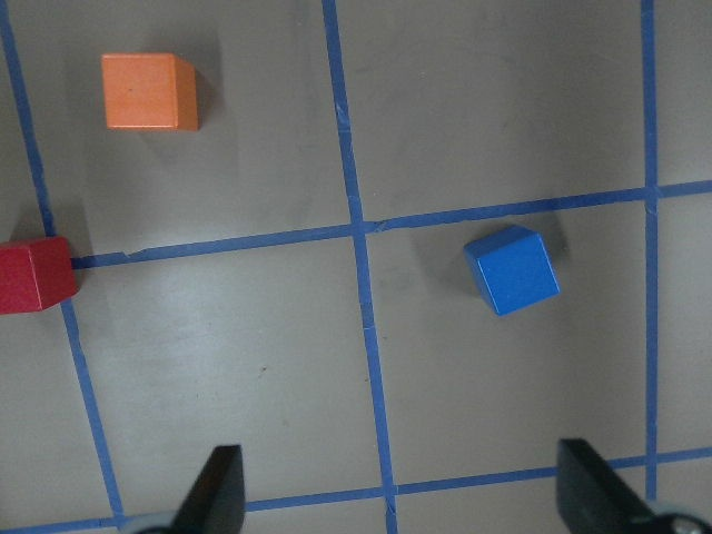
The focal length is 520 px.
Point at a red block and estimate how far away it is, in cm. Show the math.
Pixel: (38, 280)
Edges: (32, 241), (39, 309)
Size in pixels = √((39 − 32)² + (309 − 241)²) = 68 px
Real size ≈ 5.0 cm
Depth = focal length × real size / size in pixels = 520 × 5.0 / 68 = 38.2 cm
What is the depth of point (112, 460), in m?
0.46
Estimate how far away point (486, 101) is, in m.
0.40
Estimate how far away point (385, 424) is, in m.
0.46
